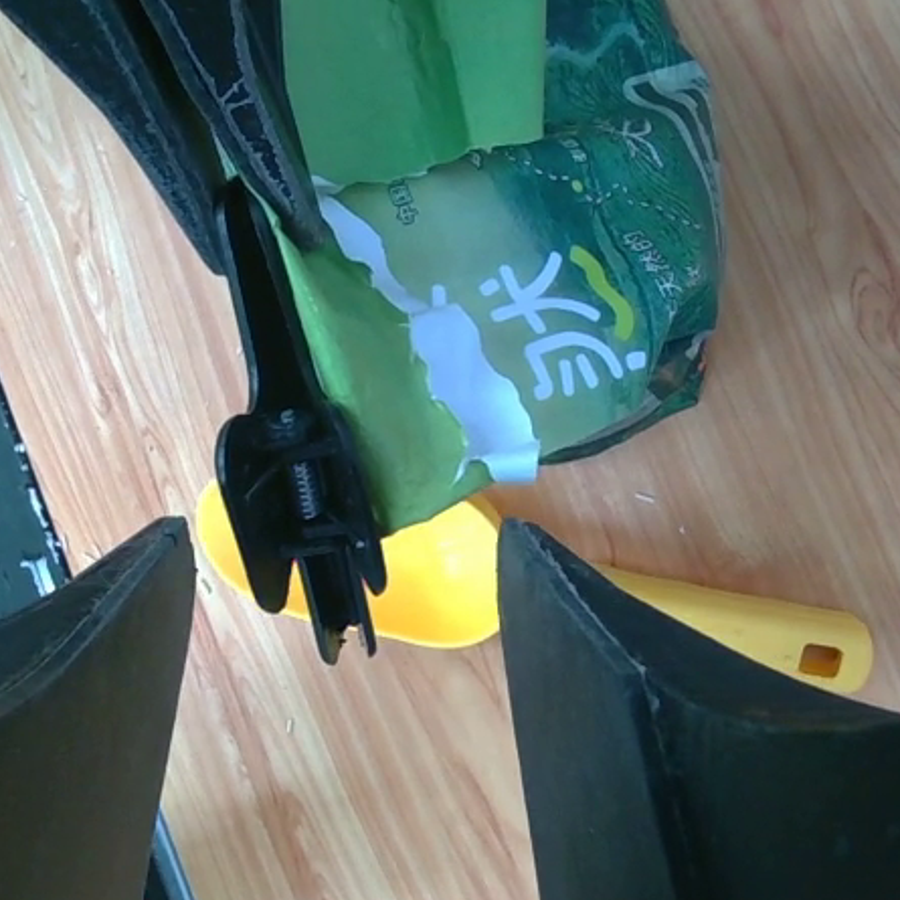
Question: If the picture were gradually cropped from its right side, which of the black clip at column 290, row 470 or the yellow scoop at column 431, row 611 would survive longer?
Answer: The black clip.

Question: Moving your eyes downward from the top of the picture, which do you hit first: the black clip at column 290, row 470 or the yellow scoop at column 431, row 611?
Answer: The black clip.

Question: If the yellow scoop at column 431, row 611 is going to bump into the black clip at column 290, row 470 by moving sideways, it has to move which way in the picture, right or left?
Answer: Left.

Question: If the photo is cropped starting at the upper edge, would the black clip at column 290, row 470 be removed before the yellow scoop at column 431, row 611?
Answer: Yes.

